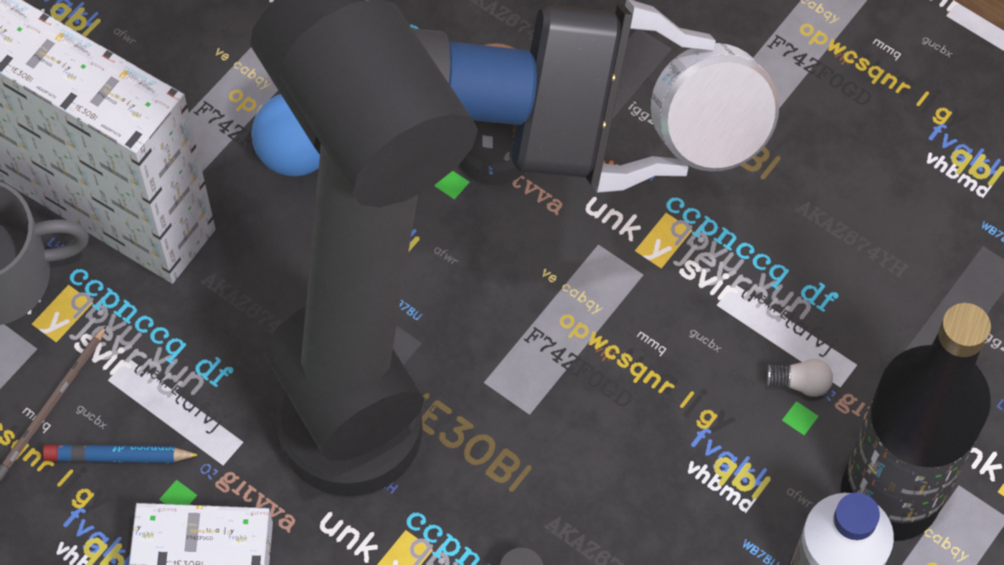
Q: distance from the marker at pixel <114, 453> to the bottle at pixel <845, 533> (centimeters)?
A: About 55 cm.
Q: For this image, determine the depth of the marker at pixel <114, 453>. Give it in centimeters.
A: About 171 cm.
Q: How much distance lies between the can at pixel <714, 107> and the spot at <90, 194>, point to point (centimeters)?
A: About 49 cm.
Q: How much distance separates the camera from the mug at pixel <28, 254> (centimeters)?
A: About 172 cm.
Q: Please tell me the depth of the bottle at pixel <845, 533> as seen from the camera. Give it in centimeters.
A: About 156 cm.
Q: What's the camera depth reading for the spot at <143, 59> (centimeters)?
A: About 188 cm.
